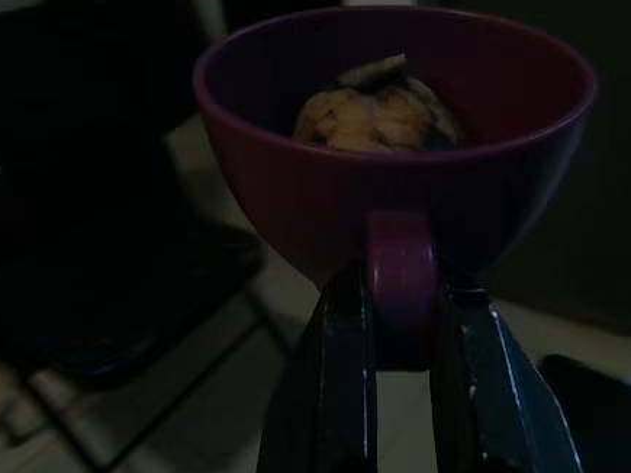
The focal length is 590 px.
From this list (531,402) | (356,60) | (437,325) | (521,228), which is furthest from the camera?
(356,60)

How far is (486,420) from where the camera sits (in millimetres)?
68

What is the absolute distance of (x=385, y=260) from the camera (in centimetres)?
9.6

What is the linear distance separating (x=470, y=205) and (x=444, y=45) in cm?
8.1

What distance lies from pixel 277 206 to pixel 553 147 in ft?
0.177

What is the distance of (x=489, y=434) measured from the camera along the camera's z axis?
0.067m

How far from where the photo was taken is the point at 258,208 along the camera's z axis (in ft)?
0.419

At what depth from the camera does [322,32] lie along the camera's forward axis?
0.169m

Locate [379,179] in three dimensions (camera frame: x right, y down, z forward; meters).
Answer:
(0.011, -0.010, 0.100)

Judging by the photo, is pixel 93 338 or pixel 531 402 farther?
pixel 93 338

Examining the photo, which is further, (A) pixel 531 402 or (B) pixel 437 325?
(B) pixel 437 325

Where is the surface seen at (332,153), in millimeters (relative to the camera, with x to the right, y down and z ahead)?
(3, -14, 101)

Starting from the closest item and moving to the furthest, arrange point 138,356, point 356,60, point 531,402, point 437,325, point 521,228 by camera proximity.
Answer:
point 531,402 → point 437,325 → point 521,228 → point 356,60 → point 138,356

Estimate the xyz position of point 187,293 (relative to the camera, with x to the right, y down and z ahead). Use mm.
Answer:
(-182, 81, 874)

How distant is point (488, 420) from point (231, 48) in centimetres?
11.7

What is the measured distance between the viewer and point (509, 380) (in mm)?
73

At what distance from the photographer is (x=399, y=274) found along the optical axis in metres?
0.095

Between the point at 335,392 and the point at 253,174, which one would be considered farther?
the point at 253,174

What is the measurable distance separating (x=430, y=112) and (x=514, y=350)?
8.1 centimetres

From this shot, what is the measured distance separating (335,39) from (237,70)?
0.109ft

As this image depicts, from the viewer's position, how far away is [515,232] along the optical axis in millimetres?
123

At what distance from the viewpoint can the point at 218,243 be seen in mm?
955

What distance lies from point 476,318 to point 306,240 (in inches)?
1.81
